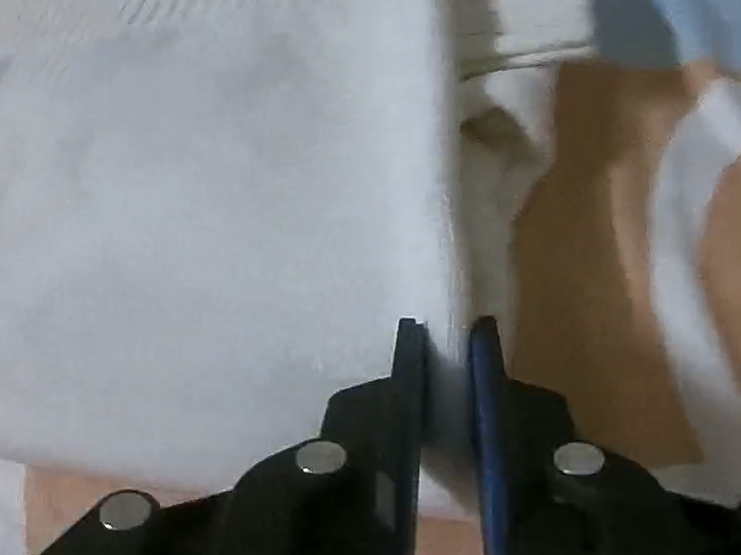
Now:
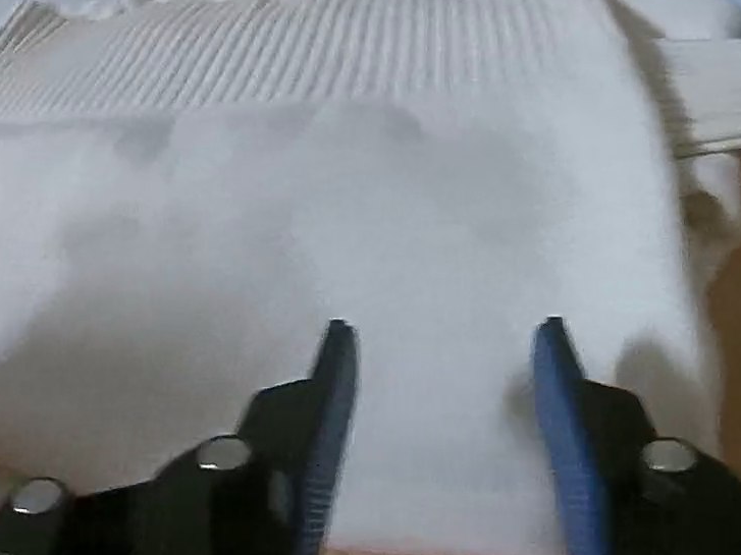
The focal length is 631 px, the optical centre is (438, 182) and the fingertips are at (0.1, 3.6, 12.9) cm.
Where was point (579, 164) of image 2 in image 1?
[368, 82]
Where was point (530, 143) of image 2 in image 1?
[326, 62]
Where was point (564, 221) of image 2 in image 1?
[347, 142]
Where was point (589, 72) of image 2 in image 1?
out of view
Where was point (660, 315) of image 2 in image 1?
[427, 240]
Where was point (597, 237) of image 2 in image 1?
[378, 159]
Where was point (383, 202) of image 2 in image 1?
[184, 130]
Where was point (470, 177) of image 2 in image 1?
[264, 101]
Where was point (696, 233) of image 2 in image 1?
[494, 154]
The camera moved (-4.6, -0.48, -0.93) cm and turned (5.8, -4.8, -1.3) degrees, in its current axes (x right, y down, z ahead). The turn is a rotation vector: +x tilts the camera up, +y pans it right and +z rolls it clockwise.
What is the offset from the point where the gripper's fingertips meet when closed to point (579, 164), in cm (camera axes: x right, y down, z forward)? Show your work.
In image 1: (368, 82)
Lens distortion: small
Without the rotation = (368, 82) rotated by (-5.8, 4.8, 1.3) degrees = (423, 146)
Shift in x = 423 - 579 = -156 px
Pixels from centre = 423 - 438 = -15 px
Depth = (focal length * move right - pixels from centre * move ahead) / shift = (631 * (-4.6) - (-15) * (-0.93)) / (-156) = (-2902.6 - 13.95) / (-156) = -2916.55 / (-156) = 18.7 cm
Right of the camera = (x - centre x) * depth / focal length = (579 - 438) * 18.7 / 631 = 4.2 cm
Down from the camera = (y - centre y) * depth / focal length = (164 - 182) * 18.7 / 631 = -0.5 cm
Offset = (right, down, depth) - fingertips = (4.2, -0.5, 18.7) - (0.1, 3.6, 12.9) = (4.1, -4.1, 5.8) cm
Between the fingers? no
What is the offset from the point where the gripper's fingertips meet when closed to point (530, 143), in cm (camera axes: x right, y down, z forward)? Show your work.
In image 1: (326, 62)
Lens distortion: small
Without the rotation = (326, 62) rotated by (-5.8, 4.8, 1.3) degrees = (383, 126)
Shift in x = 383 - 530 = -147 px
Pixels from centre = 383 - 438 = -55 px
Depth = (focal length * move right - pixels from centre * move ahead) / shift = (631 * (-4.6) - (-55) * (-0.93)) / (-147) = (-2902.6 - 51.15) / (-147) = -2953.75 / (-147) = 20.1 cm
Right of the camera = (x - centre x) * depth / focal length = (530 - 438) * 20.1 / 631 = 2.9 cm
Down from the camera = (y - centre y) * depth / focal length = (143 - 182) * 20.1 / 631 = -1.2 cm
Offset = (right, down, depth) - fingertips = (2.9, -1.2, 20.1) - (0.1, 3.6, 12.9) = (2.8, -4.8, 7.2) cm
Between the fingers? no
